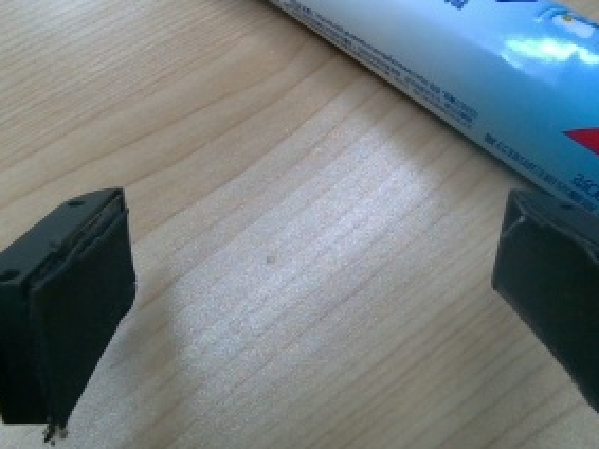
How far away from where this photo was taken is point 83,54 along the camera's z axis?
144 mm

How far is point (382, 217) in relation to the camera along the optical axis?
0.125m

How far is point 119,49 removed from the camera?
5.73 inches

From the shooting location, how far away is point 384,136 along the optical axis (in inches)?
5.33

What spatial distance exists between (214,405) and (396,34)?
0.104 meters

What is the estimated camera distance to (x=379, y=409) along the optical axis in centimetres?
10.5

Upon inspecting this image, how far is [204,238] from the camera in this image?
0.395 feet

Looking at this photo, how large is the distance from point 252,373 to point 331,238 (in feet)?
0.129

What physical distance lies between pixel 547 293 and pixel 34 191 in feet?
0.412

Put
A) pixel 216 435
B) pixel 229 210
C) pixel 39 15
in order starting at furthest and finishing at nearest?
pixel 39 15
pixel 229 210
pixel 216 435

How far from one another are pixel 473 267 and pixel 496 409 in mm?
34

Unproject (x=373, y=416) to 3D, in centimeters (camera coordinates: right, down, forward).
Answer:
(1.7, 4.3, 10.5)

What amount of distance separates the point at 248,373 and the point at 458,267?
0.059m

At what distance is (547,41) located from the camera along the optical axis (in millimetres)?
107

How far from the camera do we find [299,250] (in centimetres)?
12.0

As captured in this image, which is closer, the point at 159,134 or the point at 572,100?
the point at 572,100

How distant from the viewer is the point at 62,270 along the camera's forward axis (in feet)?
0.230

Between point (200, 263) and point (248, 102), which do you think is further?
point (248, 102)

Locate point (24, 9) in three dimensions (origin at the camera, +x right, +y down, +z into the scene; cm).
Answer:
(-9.4, -7.3, 15.2)

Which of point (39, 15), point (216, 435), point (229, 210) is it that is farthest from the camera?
point (39, 15)

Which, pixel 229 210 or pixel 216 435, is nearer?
pixel 216 435

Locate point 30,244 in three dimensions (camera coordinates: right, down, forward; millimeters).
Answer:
(-43, 3, 73)

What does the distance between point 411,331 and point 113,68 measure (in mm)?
118
